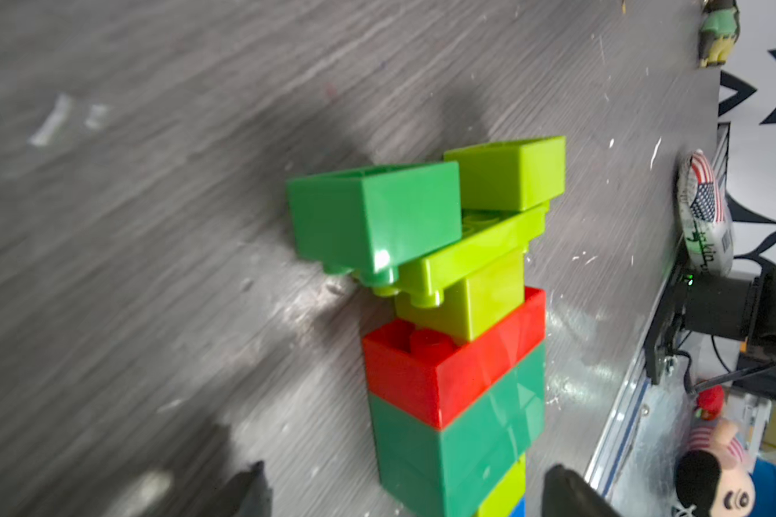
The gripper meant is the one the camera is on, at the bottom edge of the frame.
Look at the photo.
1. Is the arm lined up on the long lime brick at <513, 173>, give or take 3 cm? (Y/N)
N
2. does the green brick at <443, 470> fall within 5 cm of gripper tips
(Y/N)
Y
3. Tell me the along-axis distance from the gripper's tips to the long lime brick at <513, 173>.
Roughly 0.053 m.
